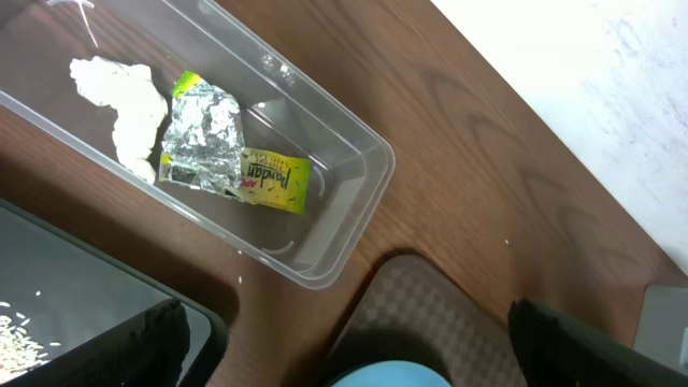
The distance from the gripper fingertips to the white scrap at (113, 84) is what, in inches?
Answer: 11.1 inches, roughly.
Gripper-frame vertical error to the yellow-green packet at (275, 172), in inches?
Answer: Go 2.2 inches down.
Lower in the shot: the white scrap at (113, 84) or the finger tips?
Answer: The finger tips are lower in the shot.
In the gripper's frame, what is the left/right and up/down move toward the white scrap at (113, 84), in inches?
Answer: Shift 7.2 inches left and 1.2 inches up.
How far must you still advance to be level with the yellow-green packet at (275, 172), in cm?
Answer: Around 23.8 centimetres to go.
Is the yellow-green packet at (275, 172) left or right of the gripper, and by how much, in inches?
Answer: Looks like 2.7 inches left.
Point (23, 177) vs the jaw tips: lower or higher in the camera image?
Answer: In the camera image, point (23, 177) appears higher than the jaw tips.
